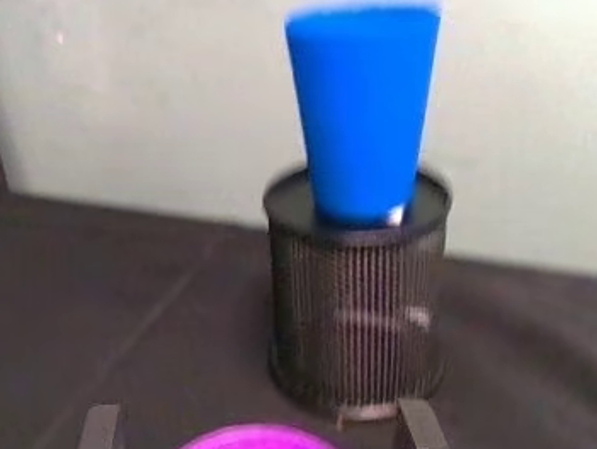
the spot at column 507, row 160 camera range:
686 millimetres
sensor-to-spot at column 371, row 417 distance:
319 millimetres
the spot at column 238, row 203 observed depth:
837 millimetres
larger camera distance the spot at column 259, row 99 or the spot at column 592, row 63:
the spot at column 259, row 99
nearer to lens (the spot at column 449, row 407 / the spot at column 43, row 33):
the spot at column 449, row 407
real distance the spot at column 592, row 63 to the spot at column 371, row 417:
437 millimetres
